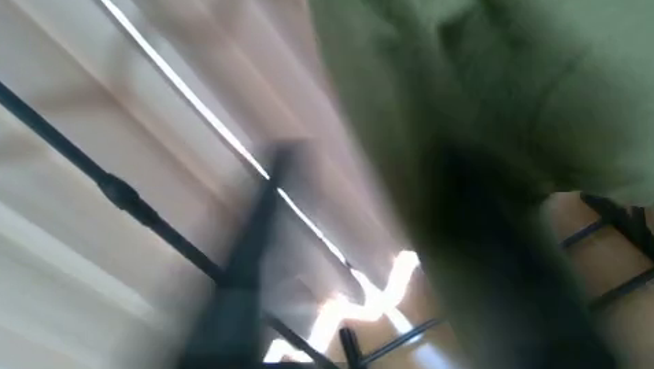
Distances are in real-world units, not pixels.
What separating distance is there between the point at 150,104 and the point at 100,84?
0.085 m

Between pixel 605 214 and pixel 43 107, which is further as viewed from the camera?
pixel 605 214

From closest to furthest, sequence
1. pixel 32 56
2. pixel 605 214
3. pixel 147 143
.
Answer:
1. pixel 32 56
2. pixel 147 143
3. pixel 605 214

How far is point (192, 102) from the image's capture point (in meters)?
0.788

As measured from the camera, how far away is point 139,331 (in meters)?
1.090

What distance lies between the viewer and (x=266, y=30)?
2.528ft

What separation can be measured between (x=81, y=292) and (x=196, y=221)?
0.305 meters

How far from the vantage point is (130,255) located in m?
0.957

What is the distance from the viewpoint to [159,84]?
30.02 inches

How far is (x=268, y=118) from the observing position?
0.866 m

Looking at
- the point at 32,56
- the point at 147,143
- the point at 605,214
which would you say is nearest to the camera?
the point at 32,56

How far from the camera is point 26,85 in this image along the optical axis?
71.3 centimetres

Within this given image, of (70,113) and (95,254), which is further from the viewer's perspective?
(95,254)

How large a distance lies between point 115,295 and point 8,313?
20.3 cm

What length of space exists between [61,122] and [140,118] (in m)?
0.126

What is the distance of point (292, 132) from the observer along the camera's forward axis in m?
0.909

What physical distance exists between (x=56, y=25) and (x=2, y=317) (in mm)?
633

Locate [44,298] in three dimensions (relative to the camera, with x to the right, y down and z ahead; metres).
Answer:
(-0.593, 0.239, 0.954)

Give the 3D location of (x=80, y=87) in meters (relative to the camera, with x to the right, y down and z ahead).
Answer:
(-0.414, -0.164, 0.752)

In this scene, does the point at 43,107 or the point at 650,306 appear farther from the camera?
the point at 650,306

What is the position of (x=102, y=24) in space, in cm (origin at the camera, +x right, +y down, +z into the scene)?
(-34.8, -25.0, 69.0)

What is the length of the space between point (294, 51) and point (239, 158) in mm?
231

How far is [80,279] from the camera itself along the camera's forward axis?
96.2 cm
